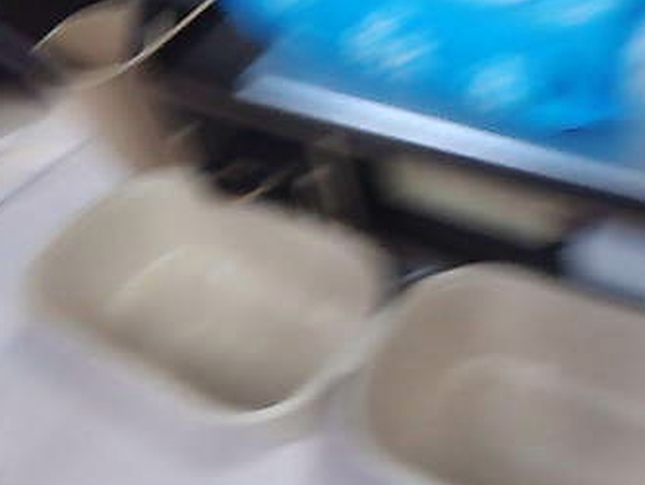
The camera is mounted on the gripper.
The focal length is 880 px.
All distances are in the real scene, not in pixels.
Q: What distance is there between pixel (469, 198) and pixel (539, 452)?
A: roughly 4.6 in
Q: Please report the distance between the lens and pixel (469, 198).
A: roughly 15.8 in
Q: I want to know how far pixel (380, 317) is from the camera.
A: roughly 15.3 in
